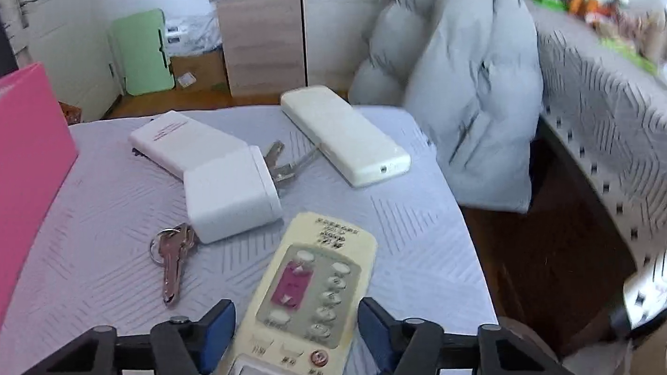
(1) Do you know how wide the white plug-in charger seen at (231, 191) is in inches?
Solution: 2.1 in wide.
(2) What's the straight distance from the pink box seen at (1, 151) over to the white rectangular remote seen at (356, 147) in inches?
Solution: That's roughly 10.6 in.
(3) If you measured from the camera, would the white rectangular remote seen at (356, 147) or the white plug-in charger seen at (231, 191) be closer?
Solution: The closer one is the white plug-in charger.
